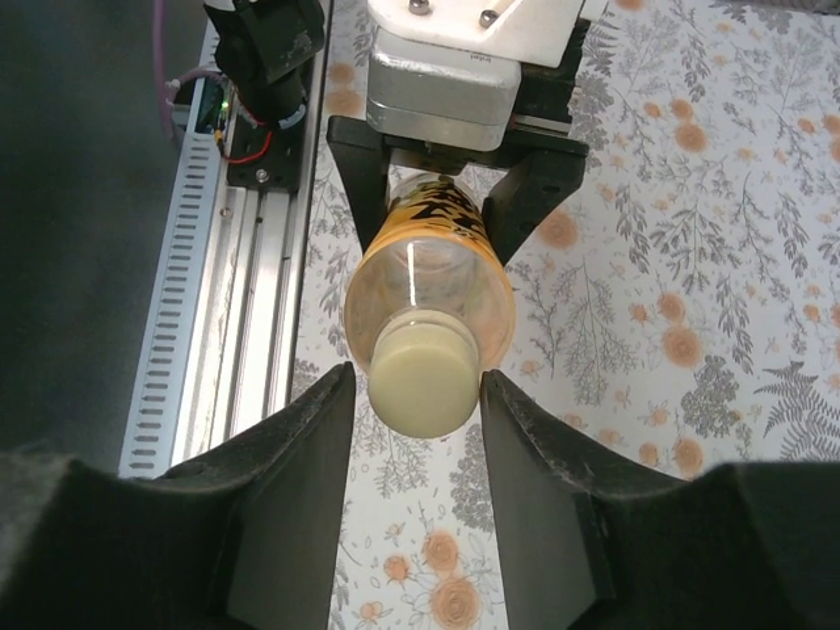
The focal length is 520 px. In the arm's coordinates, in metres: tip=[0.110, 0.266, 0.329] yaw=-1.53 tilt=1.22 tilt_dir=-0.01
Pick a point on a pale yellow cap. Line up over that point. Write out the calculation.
Pale yellow cap: pixel (424, 379)
Spot straight below the gripper: (416, 379)
Offset right in the picture ≈ 0.000 m
Offset up in the picture ≈ -0.003 m
Picture right, in the arm's axes = (cos(yaw), sin(yaw)) = (cos(-1.53), sin(-1.53)) = (0.041, -0.999)
Picture up, in the arm's axes = (-sin(yaw), cos(yaw)) = (0.999, 0.041)
Move = offset right × picture right + offset up × picture up = 0.000 × (0.041, -0.999) + (-0.003) × (0.999, 0.041) = (-0.003, 0.000) m
New position = tip + move = (0.110, 0.266) + (-0.003, 0.000) = (0.107, 0.266) m
Distance to move = √((-0.003)² + 0.000²) = 0.003 m
Lined up already (within 0.02 m)? 0.003 < 0.02, so yes
